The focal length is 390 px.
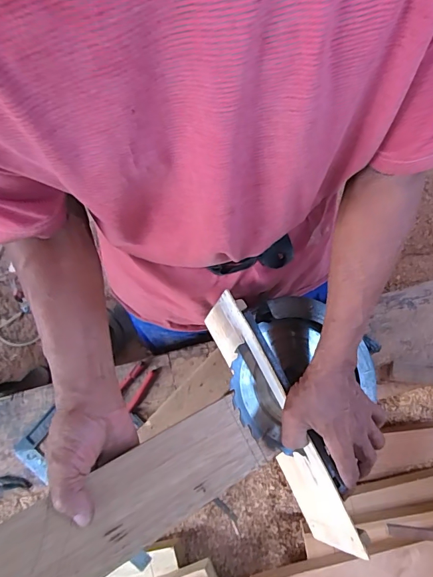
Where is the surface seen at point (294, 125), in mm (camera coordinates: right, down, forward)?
(53, -105, 260)

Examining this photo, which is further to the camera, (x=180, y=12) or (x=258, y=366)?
(x=258, y=366)

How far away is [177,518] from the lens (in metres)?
0.390

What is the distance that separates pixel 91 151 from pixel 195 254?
0.506 feet

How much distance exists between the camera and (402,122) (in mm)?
295

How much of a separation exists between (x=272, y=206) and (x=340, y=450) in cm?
27.1

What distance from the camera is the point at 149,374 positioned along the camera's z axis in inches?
27.47

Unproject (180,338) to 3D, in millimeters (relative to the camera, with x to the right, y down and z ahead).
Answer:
(-67, 106, 795)

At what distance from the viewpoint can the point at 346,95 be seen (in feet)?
0.829

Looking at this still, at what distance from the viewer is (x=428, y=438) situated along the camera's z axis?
0.724m

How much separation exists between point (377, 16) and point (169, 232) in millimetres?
239

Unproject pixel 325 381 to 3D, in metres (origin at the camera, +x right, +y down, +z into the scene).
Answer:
(0.121, 0.103, 0.406)

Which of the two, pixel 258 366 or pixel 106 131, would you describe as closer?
pixel 106 131

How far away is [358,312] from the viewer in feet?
1.312

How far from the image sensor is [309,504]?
1.582ft

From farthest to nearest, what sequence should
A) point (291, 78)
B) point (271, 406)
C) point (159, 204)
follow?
point (271, 406)
point (159, 204)
point (291, 78)

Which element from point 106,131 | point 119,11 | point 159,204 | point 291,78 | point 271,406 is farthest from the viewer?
point 271,406

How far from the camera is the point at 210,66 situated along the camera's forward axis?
0.723ft

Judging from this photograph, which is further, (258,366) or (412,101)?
(258,366)

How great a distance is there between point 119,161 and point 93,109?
4.1 cm

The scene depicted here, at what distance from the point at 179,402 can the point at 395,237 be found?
423mm

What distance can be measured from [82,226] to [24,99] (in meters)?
0.224

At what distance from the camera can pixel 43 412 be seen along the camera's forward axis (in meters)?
0.720
